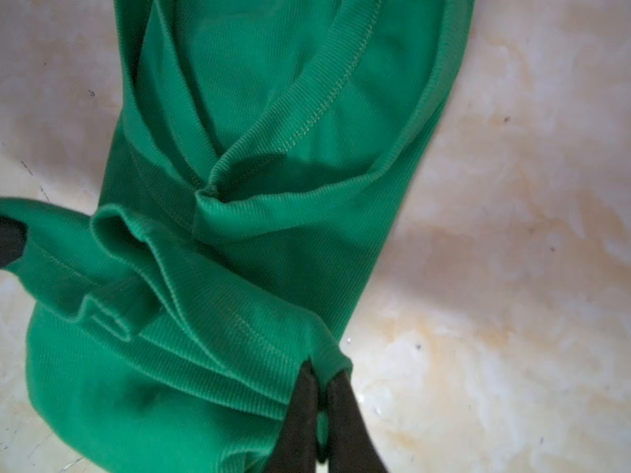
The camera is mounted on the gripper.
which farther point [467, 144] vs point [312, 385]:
point [467, 144]
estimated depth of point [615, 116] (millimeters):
123
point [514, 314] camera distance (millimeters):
134
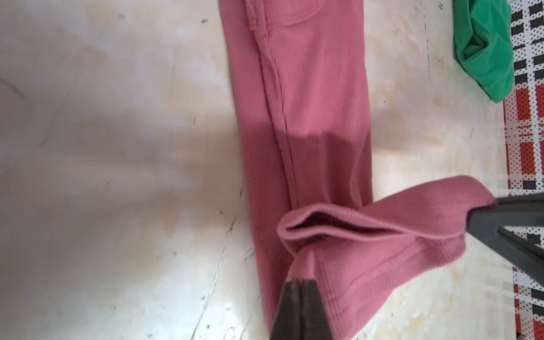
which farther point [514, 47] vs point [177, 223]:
point [514, 47]
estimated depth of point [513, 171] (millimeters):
516
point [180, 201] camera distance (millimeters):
139
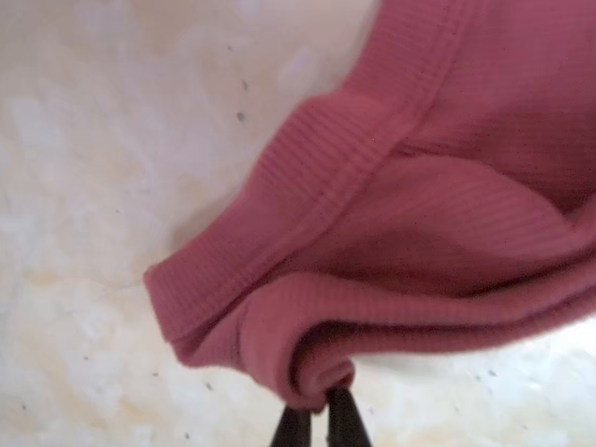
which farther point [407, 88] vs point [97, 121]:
point [97, 121]
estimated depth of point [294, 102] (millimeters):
93
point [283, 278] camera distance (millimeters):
94
